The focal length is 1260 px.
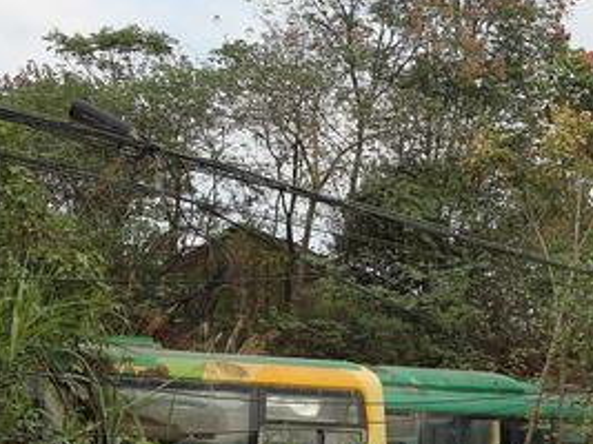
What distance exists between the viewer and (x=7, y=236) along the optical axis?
981 centimetres

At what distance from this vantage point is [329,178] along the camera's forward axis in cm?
2314

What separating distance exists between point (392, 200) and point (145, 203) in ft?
13.9

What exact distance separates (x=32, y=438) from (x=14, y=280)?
1.17 metres

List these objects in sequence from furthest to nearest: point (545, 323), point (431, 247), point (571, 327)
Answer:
1. point (431, 247)
2. point (545, 323)
3. point (571, 327)

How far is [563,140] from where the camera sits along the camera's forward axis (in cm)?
1359

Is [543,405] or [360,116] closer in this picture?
[543,405]

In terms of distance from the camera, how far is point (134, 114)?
75.1ft

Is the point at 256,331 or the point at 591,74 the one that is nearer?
the point at 591,74

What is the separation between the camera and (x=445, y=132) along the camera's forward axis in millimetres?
23266

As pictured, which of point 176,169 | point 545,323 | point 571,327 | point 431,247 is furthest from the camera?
point 431,247

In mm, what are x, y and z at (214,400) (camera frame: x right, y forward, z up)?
(-850, 13155, -1858)

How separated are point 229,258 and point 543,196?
31.8ft

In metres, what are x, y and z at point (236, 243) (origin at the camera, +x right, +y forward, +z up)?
(-1.14, 24.53, -0.41)

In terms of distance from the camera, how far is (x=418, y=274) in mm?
21819

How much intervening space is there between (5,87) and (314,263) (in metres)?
7.49

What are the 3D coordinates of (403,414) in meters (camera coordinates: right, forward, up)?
(1.31, 15.46, -2.38)

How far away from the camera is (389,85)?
76.8ft

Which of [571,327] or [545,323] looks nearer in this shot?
[571,327]

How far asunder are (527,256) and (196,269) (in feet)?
44.4

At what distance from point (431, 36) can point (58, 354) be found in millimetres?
15005

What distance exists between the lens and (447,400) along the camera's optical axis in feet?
52.1

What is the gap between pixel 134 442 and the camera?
9409 millimetres
